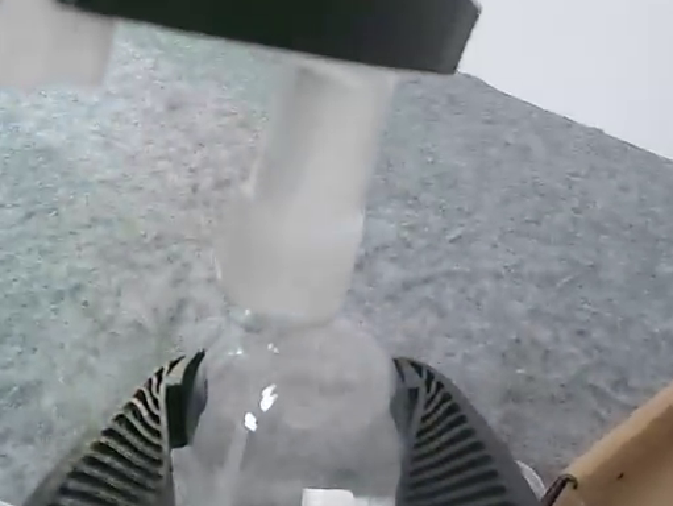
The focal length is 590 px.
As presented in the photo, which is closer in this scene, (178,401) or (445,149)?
(178,401)

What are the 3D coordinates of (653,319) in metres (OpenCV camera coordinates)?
(0.171, 0.036, 0.326)

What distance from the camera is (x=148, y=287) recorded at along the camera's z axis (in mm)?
314

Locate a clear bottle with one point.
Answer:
(293, 439)

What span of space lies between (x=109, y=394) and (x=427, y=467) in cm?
20.8

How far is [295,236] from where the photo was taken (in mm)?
103

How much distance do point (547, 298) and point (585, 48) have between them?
23.8 cm

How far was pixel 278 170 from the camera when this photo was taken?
10.0 cm

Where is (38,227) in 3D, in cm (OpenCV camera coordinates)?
(-17.4, -1.5, 34.4)

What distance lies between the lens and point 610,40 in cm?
44.9

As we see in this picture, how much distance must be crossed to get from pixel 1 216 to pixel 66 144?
8.4 centimetres

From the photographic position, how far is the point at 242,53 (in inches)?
21.41

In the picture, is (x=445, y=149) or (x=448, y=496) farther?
(x=445, y=149)

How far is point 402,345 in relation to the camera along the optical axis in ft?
0.980

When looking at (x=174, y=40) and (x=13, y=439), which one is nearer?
(x=13, y=439)

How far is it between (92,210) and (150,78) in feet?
0.601

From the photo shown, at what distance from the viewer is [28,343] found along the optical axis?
0.924 ft

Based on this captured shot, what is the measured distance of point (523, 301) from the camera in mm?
329
